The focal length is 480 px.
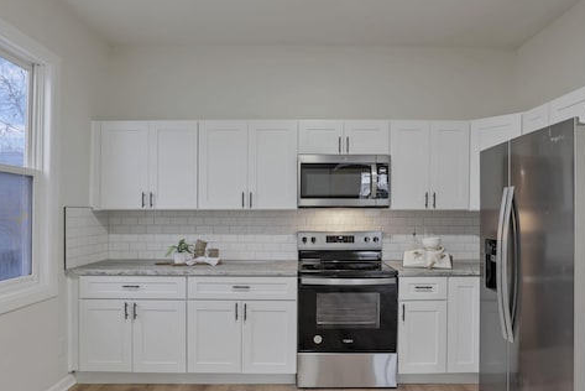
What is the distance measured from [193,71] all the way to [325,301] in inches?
90.1

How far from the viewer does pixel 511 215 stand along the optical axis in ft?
8.15

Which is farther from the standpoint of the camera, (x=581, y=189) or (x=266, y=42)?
(x=266, y=42)

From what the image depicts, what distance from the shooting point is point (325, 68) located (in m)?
4.20

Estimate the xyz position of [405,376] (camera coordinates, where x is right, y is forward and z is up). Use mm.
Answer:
(849, 3503, -1367)

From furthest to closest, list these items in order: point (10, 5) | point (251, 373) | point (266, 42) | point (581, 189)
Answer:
point (266, 42) → point (251, 373) → point (10, 5) → point (581, 189)

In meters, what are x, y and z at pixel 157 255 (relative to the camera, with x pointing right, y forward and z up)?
(-1.18, 4.20, -0.53)

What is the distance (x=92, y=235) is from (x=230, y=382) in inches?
64.5

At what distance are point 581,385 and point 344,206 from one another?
2.12 metres

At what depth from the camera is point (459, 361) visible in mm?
3458

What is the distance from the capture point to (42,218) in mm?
3265

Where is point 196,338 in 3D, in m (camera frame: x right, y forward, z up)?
(-0.71, 3.49, -1.06)

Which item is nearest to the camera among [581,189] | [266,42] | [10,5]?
[581,189]

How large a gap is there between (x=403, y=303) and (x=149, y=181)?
7.29 feet

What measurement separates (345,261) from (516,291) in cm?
178

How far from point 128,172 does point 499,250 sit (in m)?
2.85

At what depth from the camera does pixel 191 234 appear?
4.19 metres

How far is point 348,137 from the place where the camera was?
3.85 metres

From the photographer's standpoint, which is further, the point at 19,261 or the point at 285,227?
the point at 285,227

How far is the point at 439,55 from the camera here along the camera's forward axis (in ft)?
13.8

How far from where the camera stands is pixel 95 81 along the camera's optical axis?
13.3ft

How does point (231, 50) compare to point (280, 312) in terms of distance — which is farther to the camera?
point (231, 50)

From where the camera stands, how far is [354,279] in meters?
3.46
